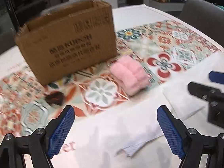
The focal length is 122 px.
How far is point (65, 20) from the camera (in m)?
0.216
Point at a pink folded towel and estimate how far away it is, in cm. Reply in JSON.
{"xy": [128, 74], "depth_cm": 24.1}
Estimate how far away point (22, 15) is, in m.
2.291
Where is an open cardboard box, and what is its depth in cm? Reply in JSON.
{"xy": [70, 42], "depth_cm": 25.4}
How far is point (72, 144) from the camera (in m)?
0.193
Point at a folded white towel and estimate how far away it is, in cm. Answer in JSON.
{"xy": [182, 96], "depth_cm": 24.0}
